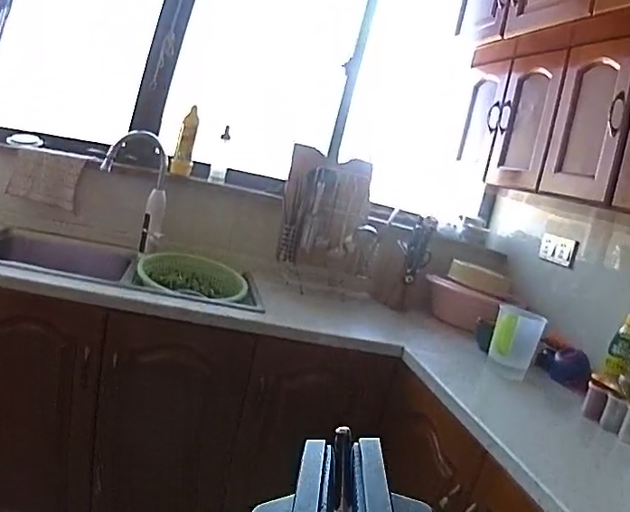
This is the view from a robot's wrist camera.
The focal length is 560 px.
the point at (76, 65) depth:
1.63 meters
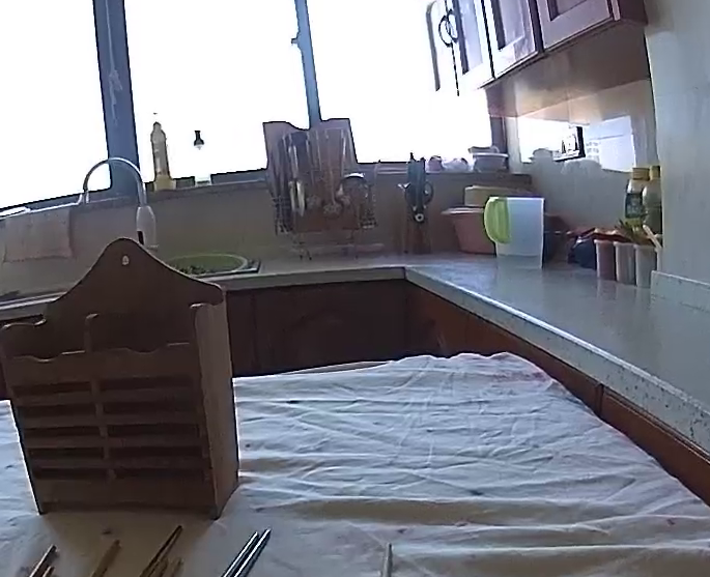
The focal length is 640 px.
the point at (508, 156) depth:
2.04 meters
